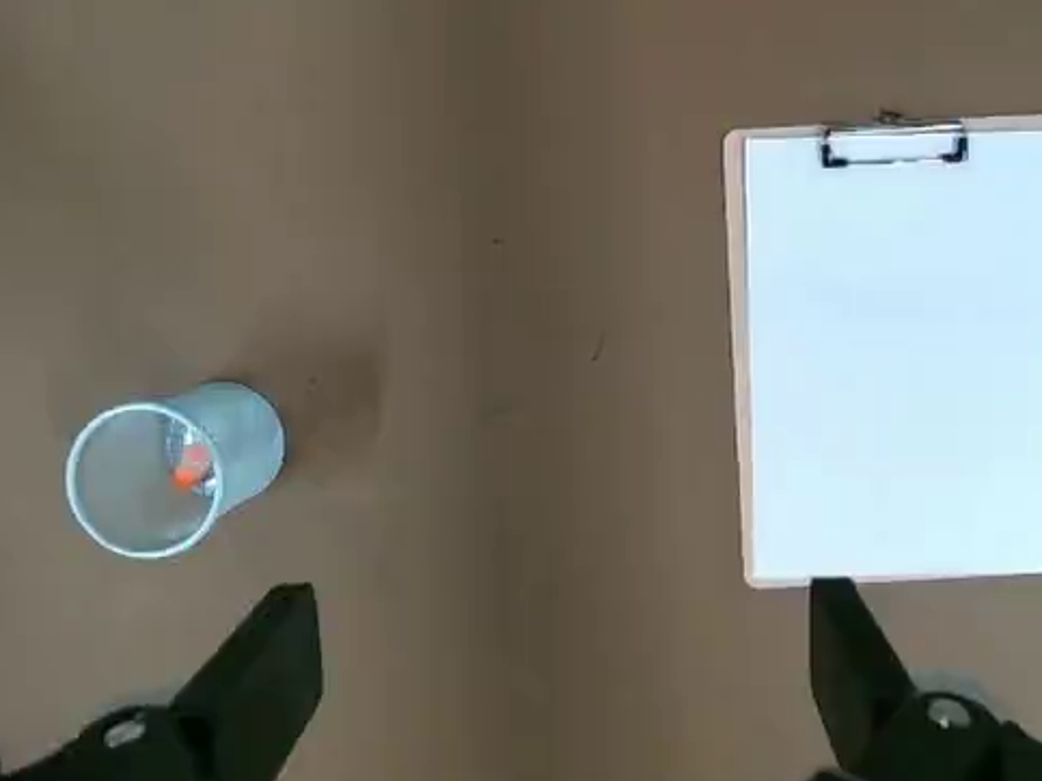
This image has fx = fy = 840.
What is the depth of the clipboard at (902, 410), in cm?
57.3
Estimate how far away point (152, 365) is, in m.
0.567
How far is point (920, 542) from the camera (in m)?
0.569
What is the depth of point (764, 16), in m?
0.556
